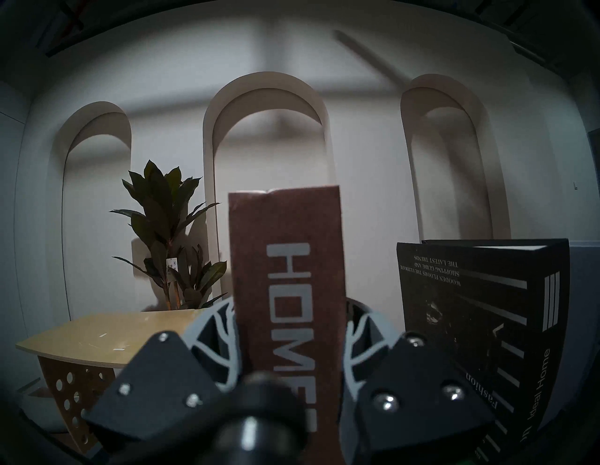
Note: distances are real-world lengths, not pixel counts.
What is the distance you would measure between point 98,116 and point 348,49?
6.420 feet

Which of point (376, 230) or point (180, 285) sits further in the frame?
point (376, 230)

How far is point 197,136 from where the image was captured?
1.355 m

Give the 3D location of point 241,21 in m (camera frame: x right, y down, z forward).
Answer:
(-0.383, -1.525, 1.416)

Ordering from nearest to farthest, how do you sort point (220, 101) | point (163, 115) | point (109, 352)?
1. point (109, 352)
2. point (163, 115)
3. point (220, 101)

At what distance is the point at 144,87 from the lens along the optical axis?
4.459 feet

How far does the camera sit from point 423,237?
1578mm

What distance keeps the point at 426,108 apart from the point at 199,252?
6.377 feet

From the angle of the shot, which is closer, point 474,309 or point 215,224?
point 474,309

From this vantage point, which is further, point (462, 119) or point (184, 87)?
point (462, 119)

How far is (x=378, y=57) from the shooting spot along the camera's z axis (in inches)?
56.65

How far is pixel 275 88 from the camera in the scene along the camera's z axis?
62.34 inches

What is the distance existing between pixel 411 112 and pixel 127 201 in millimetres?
2194

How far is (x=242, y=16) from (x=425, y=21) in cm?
149.1

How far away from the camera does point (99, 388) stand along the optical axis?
2.779ft

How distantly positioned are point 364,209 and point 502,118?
1436 millimetres

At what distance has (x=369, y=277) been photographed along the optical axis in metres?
1.356

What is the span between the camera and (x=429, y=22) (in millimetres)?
1488

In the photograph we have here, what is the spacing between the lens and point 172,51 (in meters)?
1.382

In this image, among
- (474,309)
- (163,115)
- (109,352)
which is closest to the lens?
(474,309)

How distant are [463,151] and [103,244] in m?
2.803

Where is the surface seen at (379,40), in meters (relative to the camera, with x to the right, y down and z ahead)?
(0.622, -1.396, 1.449)

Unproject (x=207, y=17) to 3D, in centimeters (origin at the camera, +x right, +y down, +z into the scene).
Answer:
(-65.6, -160.4, 140.8)
